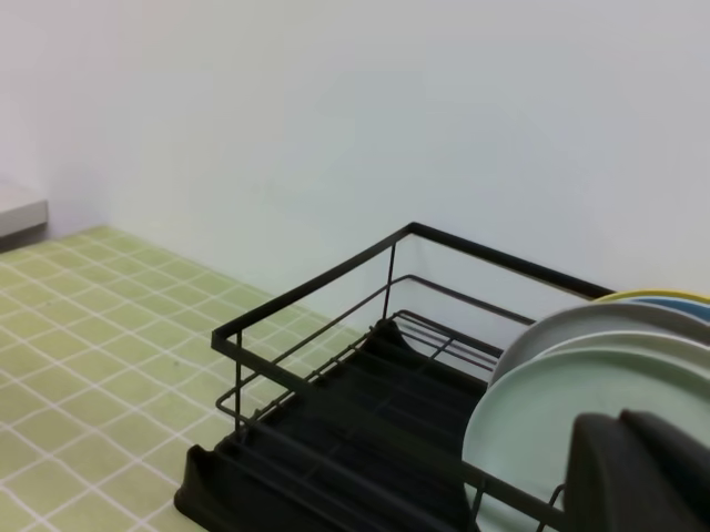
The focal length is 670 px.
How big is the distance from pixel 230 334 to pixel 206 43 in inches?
13.18

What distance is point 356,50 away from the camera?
0.574 meters

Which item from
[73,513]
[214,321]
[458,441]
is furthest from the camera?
[214,321]

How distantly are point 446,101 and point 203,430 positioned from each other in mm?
325

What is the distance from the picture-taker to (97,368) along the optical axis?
0.568 meters

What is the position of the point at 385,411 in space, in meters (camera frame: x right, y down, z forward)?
(0.035, 0.104, 0.557)

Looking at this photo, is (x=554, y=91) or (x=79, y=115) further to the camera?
(x=79, y=115)

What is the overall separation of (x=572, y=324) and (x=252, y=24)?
397mm

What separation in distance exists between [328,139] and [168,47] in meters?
0.196

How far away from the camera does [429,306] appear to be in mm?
650

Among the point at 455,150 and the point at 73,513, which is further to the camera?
the point at 455,150

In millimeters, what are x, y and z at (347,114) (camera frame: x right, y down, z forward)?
(4, -153, 602)

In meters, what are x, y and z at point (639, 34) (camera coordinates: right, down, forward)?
(0.202, -0.171, 0.464)

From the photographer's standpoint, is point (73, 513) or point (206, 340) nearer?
point (73, 513)

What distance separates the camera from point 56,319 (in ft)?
2.050

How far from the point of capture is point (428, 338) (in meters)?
0.656

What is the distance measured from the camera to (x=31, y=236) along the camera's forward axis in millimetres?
856

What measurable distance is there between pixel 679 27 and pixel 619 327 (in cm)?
21.2

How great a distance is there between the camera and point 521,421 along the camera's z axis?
0.419 meters

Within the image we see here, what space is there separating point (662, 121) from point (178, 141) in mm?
465

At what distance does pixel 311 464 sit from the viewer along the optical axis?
1.613 ft

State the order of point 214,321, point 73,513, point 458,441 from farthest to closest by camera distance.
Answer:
1. point 214,321
2. point 458,441
3. point 73,513

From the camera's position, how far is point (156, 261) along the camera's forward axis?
76.5 centimetres
